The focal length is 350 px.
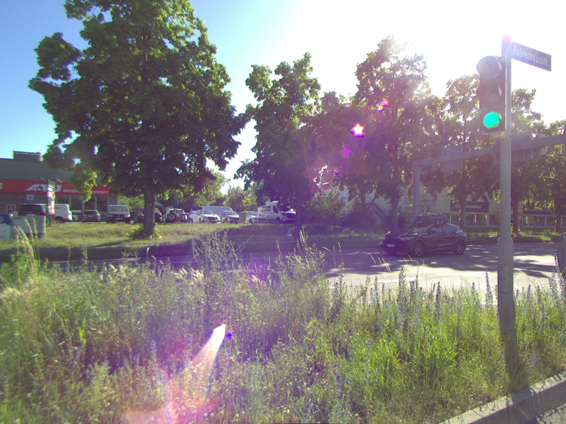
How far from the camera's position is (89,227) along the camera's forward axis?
24328 millimetres

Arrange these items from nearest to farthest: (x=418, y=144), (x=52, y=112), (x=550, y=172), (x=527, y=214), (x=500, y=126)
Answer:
(x=500, y=126) → (x=52, y=112) → (x=418, y=144) → (x=550, y=172) → (x=527, y=214)

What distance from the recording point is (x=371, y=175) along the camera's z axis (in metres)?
32.4

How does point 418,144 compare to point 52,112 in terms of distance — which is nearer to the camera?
point 52,112

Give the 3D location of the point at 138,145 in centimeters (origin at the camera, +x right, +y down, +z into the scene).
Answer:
(-825, -367, 2050)

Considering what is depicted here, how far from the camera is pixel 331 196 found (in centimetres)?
3922

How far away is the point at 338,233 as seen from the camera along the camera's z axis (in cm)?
2765

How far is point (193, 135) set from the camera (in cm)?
1935

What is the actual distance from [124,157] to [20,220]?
7122mm

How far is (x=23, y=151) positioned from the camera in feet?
198

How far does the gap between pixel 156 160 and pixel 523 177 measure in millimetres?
40300

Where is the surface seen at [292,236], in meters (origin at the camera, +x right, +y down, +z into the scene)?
(0.61, 1.49, 21.53)

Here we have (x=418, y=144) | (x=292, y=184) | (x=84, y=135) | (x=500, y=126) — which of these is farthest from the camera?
(x=418, y=144)

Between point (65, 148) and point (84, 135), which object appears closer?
point (84, 135)

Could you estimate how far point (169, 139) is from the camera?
2001 centimetres

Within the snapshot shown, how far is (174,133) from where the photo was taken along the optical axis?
2066 centimetres

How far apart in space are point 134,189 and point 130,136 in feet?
9.60

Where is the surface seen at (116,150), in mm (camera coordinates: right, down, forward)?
(-9306, -3317, 20188)

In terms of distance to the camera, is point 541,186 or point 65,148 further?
point 541,186

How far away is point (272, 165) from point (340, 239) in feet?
21.5

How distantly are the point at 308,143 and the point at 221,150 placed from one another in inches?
219

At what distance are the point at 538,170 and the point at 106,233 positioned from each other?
4440 centimetres

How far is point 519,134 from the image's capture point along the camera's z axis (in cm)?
1951
